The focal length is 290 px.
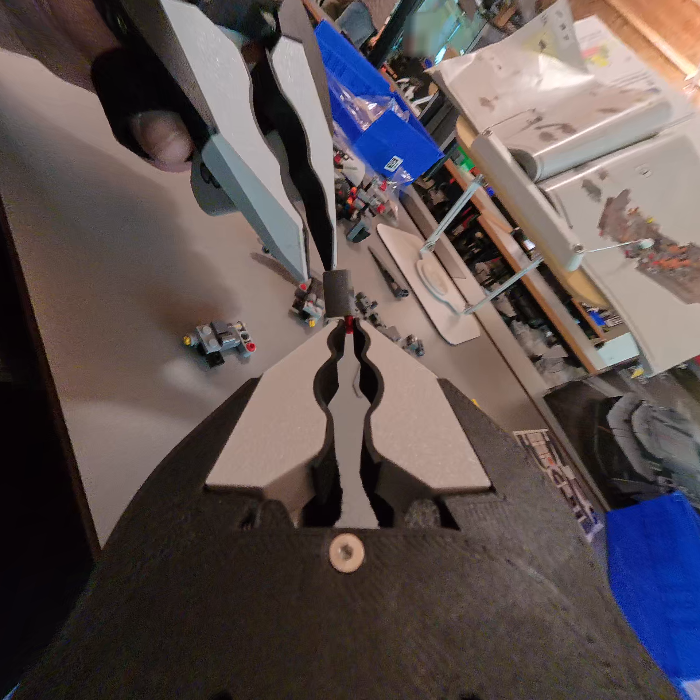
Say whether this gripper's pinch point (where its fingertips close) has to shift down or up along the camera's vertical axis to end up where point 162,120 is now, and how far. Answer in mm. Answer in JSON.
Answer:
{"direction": "up", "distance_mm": 74}

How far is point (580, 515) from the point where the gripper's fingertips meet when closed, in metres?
0.480

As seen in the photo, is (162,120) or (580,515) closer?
(162,120)

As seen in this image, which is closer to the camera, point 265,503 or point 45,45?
point 265,503

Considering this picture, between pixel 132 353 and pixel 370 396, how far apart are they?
0.128 metres

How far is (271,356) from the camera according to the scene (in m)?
0.206

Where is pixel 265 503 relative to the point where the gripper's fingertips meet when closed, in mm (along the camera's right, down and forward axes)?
(-18, 46, -93)

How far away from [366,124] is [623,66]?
1.296 ft

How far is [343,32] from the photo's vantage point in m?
2.193

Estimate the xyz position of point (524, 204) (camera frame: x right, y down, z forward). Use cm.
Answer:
(21.1, -17.6, 35.5)

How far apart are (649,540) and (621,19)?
7828mm

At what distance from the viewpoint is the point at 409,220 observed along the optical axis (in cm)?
60.4

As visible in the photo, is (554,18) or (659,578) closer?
(659,578)

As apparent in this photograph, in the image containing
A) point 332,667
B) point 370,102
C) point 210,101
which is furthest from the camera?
point 370,102

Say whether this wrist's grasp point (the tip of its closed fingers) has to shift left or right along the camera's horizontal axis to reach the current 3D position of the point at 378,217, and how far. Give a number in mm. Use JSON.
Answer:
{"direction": "right", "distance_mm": 47}

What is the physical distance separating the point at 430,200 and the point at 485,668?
16.039 feet

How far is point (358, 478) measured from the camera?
20.2 cm

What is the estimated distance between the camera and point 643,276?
0.329 meters

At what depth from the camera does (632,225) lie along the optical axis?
341mm

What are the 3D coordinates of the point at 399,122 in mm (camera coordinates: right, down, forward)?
(86, -400, 516)

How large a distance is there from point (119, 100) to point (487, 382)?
0.465 metres

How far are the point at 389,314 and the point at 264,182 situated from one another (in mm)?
244

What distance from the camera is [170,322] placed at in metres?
0.172

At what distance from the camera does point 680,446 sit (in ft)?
1.496

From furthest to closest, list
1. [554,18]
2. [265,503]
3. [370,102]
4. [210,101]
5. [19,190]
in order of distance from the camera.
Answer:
[370,102] → [554,18] → [19,190] → [210,101] → [265,503]

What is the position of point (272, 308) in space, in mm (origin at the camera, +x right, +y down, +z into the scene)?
(-61, -33, 231)

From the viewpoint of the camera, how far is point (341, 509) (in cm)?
18.1
